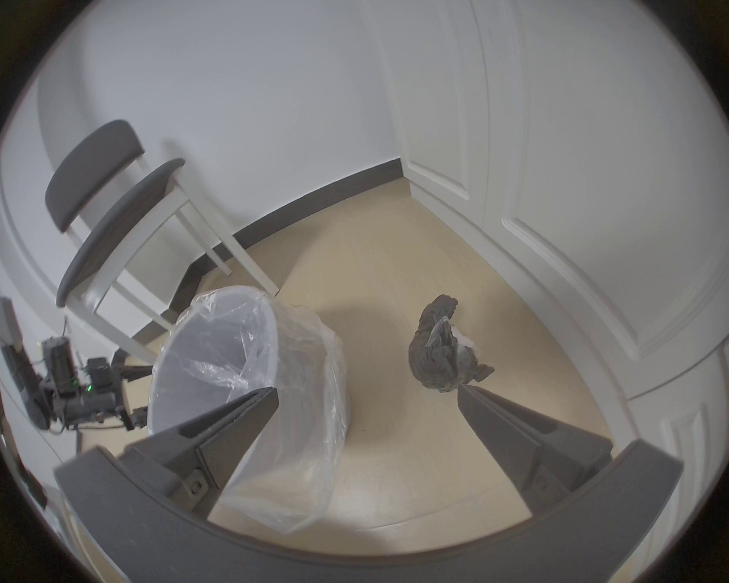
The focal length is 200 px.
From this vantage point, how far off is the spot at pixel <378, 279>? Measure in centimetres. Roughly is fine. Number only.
49
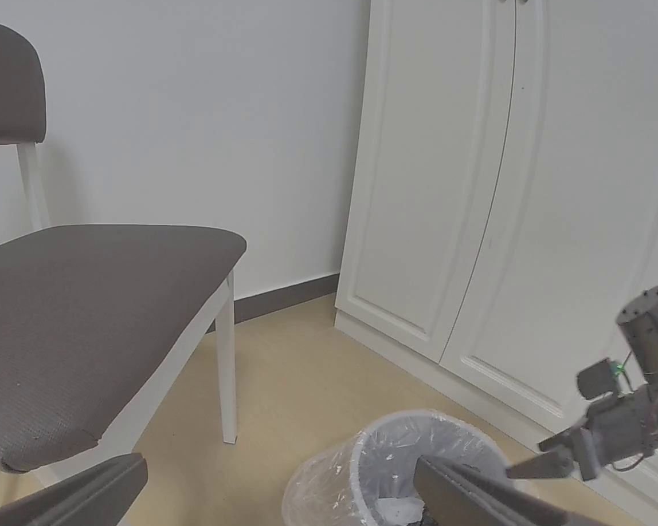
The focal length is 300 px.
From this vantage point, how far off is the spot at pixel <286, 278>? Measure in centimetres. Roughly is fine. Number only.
109
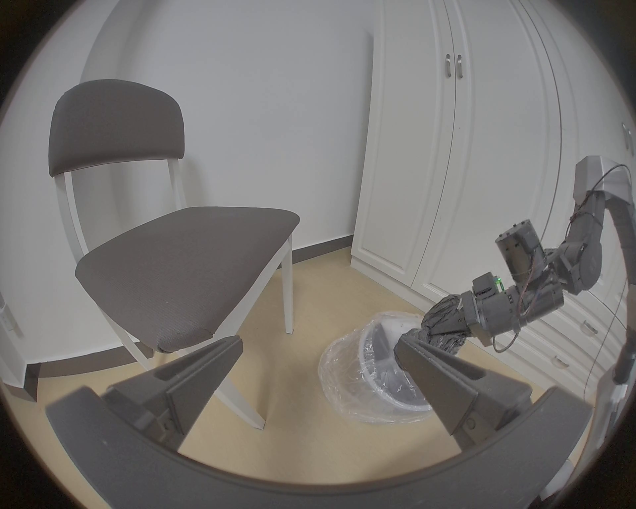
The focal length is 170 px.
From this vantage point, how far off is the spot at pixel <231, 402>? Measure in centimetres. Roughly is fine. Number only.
19
